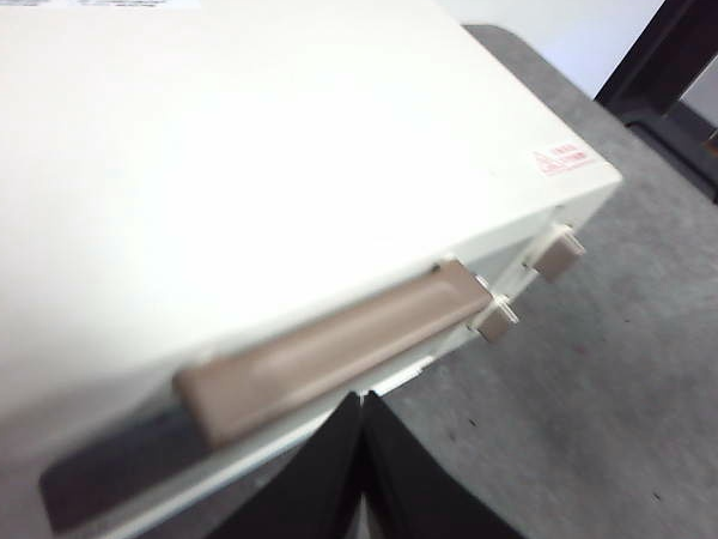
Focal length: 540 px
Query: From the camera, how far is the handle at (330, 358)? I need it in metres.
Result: 0.193
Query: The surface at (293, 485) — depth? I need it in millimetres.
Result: 82
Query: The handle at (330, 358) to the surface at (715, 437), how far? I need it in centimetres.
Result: 48.2
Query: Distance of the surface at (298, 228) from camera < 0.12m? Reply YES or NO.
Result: NO.
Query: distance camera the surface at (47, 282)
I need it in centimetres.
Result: 16.2
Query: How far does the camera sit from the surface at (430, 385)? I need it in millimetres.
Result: 439
